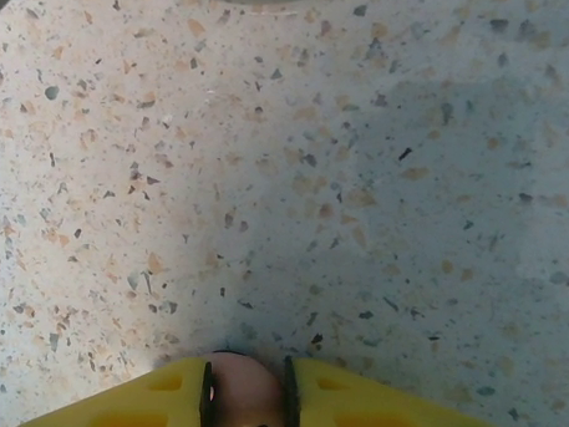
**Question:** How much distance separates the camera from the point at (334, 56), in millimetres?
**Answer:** 86 millimetres

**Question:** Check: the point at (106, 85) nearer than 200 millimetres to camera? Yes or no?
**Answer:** Yes

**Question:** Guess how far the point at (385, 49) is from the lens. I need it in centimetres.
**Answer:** 8.4 centimetres

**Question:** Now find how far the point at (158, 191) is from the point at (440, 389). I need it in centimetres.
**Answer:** 6.5 centimetres

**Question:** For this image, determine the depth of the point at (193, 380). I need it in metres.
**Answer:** 0.078 metres

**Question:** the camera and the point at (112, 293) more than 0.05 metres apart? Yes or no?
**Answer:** Yes

